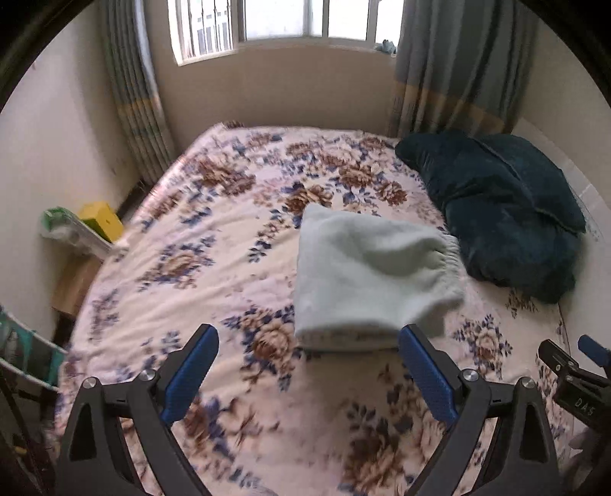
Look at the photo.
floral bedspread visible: True.
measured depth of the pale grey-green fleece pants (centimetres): 35.6
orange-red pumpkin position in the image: Not visible.
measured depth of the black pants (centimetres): Not found.
